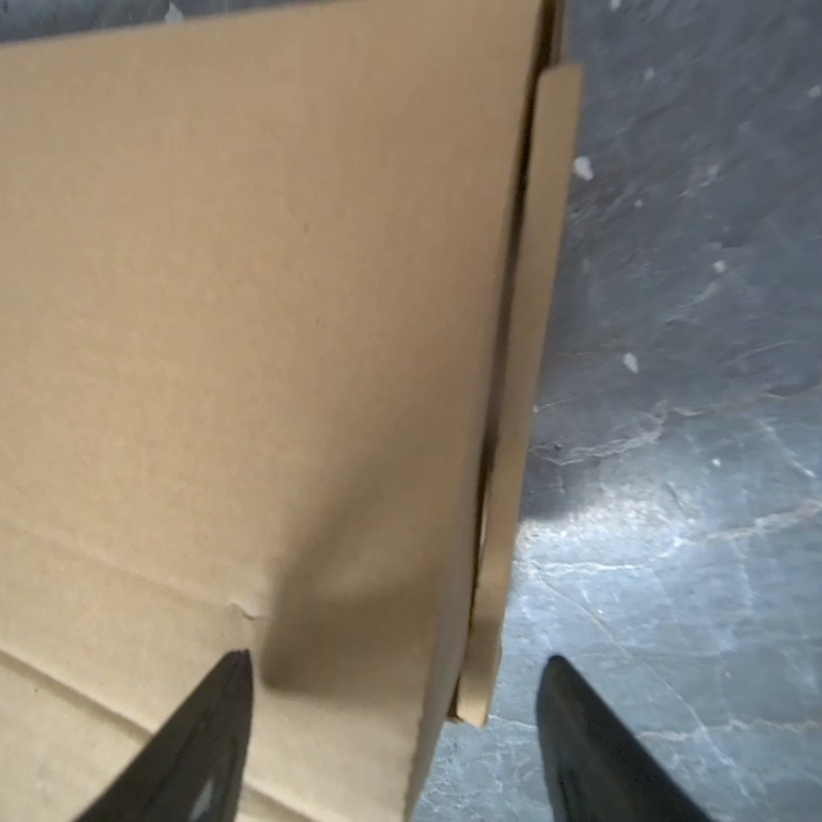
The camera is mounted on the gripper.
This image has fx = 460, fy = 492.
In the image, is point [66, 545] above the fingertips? yes
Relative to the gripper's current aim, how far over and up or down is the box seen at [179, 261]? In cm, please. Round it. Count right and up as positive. (-5, 7)
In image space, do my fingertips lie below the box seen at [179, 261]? yes
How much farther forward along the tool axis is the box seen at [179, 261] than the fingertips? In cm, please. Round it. 5
